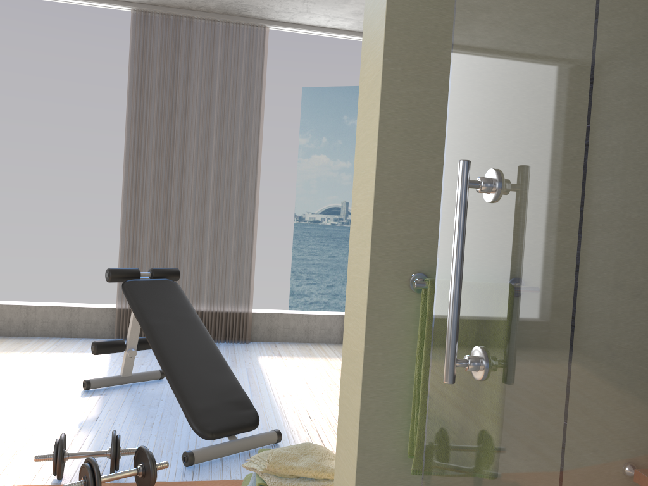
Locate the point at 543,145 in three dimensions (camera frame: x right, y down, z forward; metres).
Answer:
(0.25, -0.11, 0.64)

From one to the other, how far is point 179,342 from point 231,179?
2149mm

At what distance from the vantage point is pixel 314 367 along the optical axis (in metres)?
4.19

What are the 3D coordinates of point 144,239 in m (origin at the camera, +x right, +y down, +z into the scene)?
(-1.49, -0.03, 4.67)

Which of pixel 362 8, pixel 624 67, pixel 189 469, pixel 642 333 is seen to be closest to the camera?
pixel 642 333

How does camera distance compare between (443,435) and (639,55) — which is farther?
(443,435)

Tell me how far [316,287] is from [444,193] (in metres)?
35.0

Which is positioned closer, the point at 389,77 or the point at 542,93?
the point at 542,93

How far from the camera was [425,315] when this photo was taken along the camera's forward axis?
122 cm

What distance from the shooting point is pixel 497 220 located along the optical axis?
735 millimetres

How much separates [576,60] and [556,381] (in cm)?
34

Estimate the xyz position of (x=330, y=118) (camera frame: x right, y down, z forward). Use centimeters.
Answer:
(38, -787, 3535)

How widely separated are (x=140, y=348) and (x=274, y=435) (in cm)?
123

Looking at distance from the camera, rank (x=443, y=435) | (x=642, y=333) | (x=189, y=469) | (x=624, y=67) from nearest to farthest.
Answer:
(x=642, y=333), (x=624, y=67), (x=443, y=435), (x=189, y=469)

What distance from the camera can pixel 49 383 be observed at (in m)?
3.43

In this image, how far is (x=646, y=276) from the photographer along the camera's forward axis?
478 millimetres

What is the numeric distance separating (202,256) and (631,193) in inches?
176

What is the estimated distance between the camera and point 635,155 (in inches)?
19.7

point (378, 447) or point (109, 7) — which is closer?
point (378, 447)

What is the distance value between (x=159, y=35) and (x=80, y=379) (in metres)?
2.79

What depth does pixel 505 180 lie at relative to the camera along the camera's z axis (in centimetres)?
72

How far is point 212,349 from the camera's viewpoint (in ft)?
9.72

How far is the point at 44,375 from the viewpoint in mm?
3575
